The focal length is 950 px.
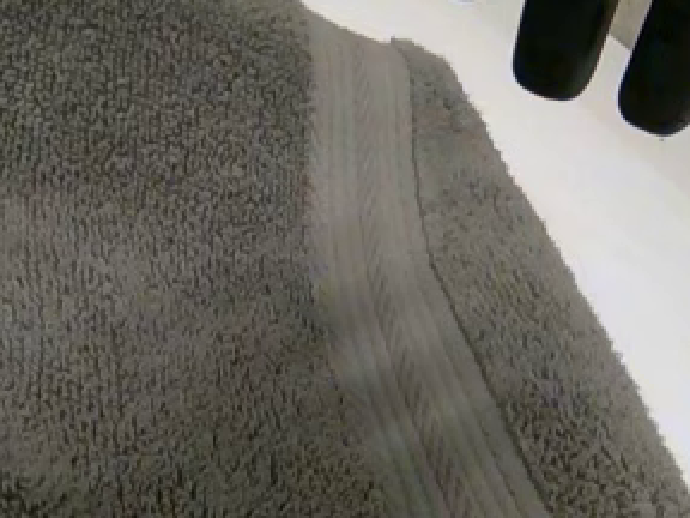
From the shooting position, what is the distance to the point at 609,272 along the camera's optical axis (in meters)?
0.398

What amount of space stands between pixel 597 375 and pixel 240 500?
0.329ft

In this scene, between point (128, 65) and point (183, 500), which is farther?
point (128, 65)

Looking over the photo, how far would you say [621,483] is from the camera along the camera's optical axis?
217mm

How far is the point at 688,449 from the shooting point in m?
0.318

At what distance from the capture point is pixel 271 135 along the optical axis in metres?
0.265

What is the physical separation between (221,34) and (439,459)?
0.129 meters

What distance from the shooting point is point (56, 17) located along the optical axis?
0.798ft

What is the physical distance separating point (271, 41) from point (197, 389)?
110 mm

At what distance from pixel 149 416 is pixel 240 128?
0.095 metres

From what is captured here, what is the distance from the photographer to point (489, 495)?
21.2cm

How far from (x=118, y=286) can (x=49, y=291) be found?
0.017 meters

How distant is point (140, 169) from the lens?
242mm

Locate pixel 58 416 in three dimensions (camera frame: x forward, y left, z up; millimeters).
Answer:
(187, 58, -32)

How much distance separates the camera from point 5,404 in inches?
7.20

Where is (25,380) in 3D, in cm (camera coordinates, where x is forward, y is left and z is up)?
(19.0, 6.6, -2.5)

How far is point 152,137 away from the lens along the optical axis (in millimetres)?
247

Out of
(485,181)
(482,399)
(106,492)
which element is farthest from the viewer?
(485,181)

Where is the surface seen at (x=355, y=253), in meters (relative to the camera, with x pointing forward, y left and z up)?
(0.256, -0.003, 0.001)

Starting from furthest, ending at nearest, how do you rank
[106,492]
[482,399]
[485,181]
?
[485,181], [482,399], [106,492]

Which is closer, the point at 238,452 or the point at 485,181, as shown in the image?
the point at 238,452

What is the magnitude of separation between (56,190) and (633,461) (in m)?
0.152

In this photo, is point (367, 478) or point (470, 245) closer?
point (367, 478)
